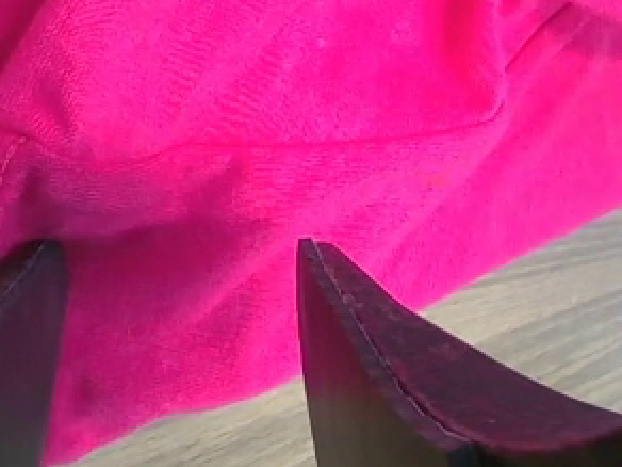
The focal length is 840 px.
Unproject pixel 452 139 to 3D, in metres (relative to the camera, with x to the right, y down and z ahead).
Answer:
(0.030, -0.020, 0.184)

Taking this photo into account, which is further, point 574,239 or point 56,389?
point 574,239

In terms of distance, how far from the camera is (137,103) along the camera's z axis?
0.135m

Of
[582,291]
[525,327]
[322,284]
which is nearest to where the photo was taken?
[322,284]

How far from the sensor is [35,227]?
0.134 m

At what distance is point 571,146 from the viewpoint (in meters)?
0.246

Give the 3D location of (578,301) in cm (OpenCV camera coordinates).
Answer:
(9.1, 2.3, 30.3)

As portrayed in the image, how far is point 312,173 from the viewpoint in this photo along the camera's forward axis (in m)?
0.165

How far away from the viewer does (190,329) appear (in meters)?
0.166

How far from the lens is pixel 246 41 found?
5.89 inches

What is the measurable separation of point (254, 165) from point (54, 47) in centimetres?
4.8

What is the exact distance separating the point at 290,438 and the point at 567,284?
0.124 meters

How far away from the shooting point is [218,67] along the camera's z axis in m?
0.147

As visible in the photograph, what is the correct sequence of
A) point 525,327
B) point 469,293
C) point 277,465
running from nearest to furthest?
point 277,465 → point 469,293 → point 525,327

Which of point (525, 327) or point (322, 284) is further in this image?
point (525, 327)

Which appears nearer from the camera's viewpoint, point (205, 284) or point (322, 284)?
point (322, 284)

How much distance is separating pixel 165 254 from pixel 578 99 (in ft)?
0.465

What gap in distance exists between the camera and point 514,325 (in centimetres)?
27.7

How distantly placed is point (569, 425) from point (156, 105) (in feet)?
0.294

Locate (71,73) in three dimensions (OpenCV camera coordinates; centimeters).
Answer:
(-3.7, -2.5, 12.4)

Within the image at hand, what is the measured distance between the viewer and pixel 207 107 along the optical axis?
0.489 ft

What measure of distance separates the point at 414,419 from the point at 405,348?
0.076 ft

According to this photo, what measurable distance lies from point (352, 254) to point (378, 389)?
0.335 feet
